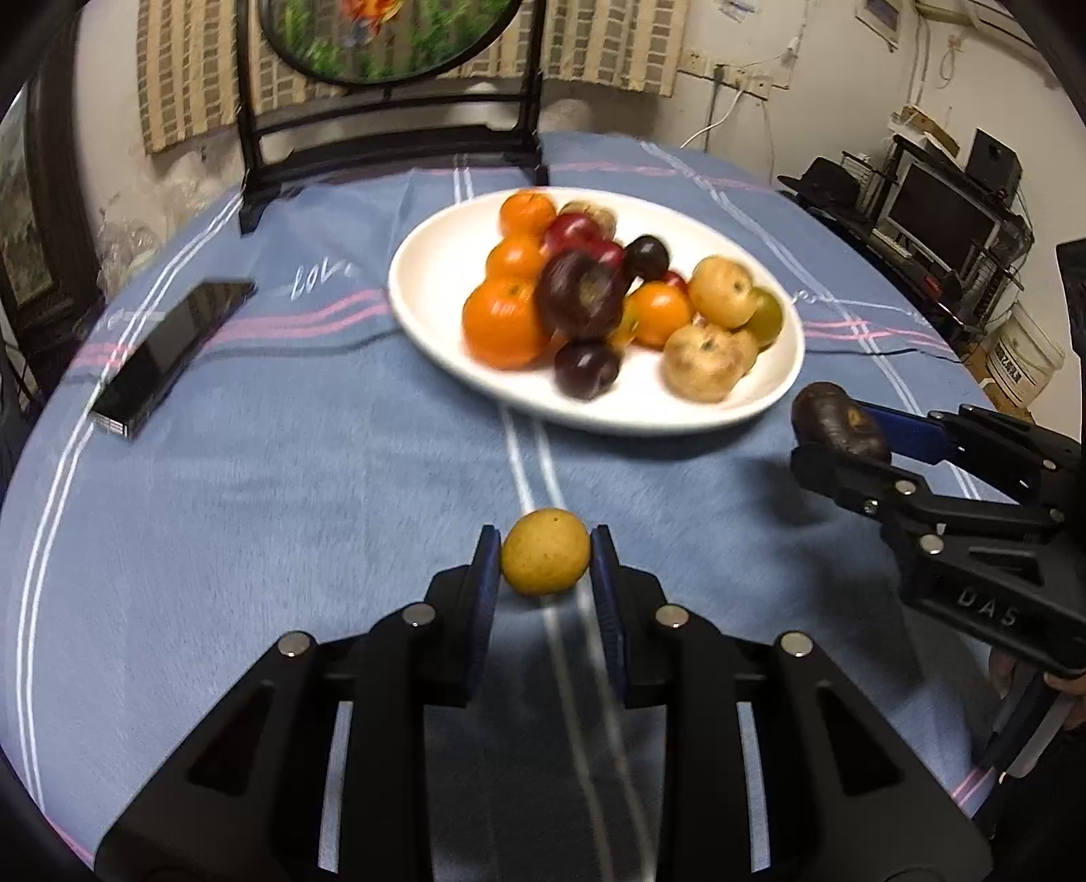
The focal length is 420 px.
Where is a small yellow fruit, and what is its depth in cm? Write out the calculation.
Position in the image: (545, 550)
Edge pixels: (545, 507), (545, 595)
Size in the image = 595 − 507 = 88 px
Real size ≈ 2.5 cm
Depth = focal length × real size / size in the image = 420 × 2.5 / 88 = 11.9 cm
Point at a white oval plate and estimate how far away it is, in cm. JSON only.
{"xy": [434, 271], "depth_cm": 24.5}
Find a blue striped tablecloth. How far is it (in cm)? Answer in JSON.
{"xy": [271, 489], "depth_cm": 15.5}
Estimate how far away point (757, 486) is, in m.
0.180
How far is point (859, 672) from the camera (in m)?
0.119
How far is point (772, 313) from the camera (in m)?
0.213
